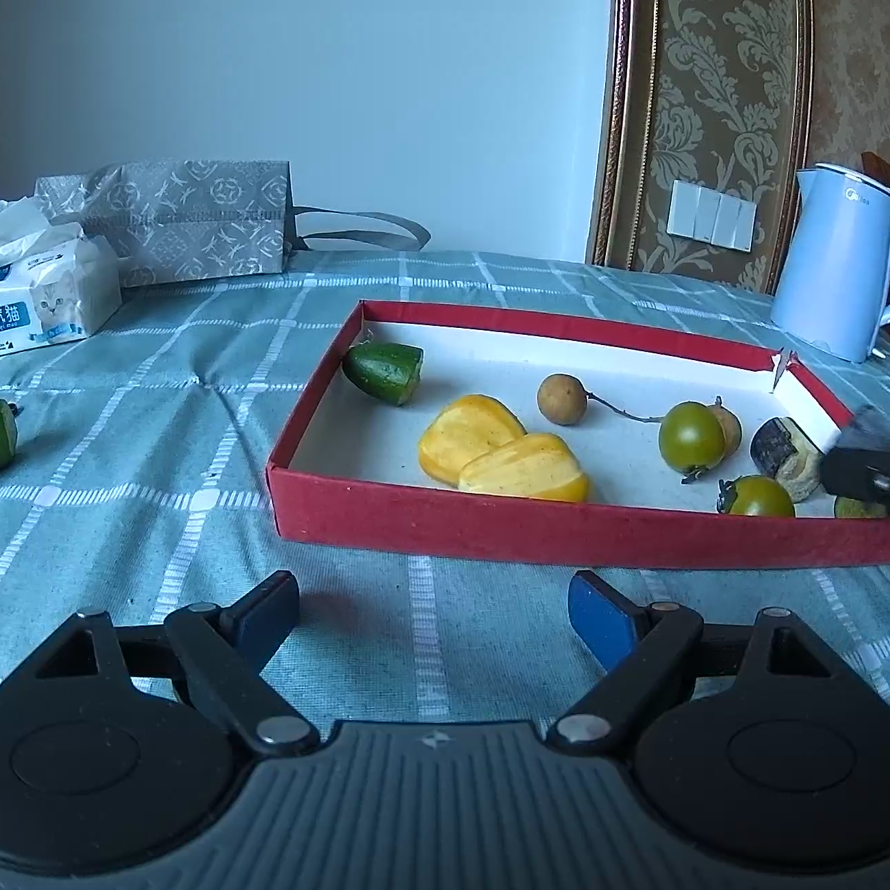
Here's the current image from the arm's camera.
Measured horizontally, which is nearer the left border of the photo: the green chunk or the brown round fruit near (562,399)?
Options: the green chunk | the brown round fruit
the green chunk
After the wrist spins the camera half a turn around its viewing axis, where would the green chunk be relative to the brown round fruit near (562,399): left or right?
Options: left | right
right
